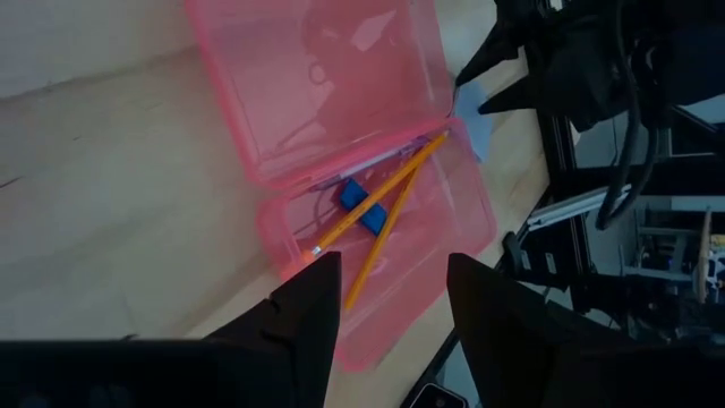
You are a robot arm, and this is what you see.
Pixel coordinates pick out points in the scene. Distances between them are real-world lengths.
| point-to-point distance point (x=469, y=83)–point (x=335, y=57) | 20 cm |
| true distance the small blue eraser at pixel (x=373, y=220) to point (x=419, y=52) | 17 cm |
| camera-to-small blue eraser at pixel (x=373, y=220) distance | 30 cm |
